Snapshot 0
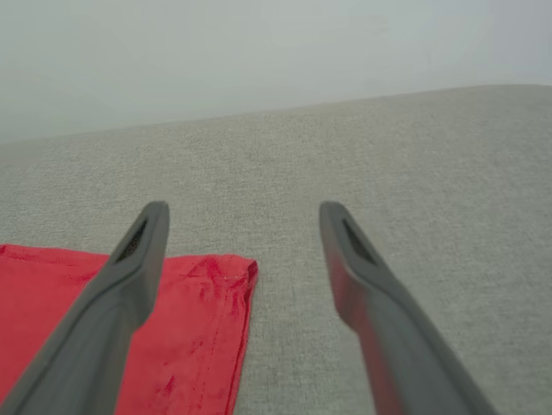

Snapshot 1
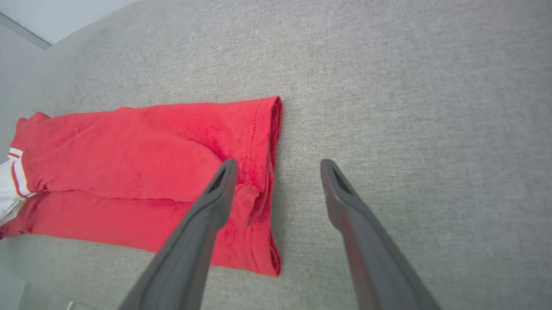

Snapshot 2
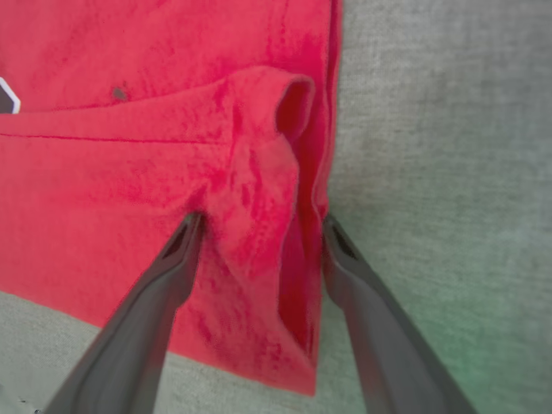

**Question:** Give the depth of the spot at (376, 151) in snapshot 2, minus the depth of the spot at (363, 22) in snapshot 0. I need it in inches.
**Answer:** -16.3 inches.

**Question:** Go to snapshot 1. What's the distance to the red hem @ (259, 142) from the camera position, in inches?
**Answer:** 6.1 inches.

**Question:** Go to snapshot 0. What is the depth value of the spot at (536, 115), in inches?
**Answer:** 13.9 inches.

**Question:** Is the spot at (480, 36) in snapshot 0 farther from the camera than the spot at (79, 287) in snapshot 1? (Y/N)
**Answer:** Y.

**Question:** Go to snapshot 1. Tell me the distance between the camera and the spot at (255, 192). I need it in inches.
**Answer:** 5.8 inches.

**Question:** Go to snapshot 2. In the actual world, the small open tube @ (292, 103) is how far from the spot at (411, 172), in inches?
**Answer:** 1.6 inches.

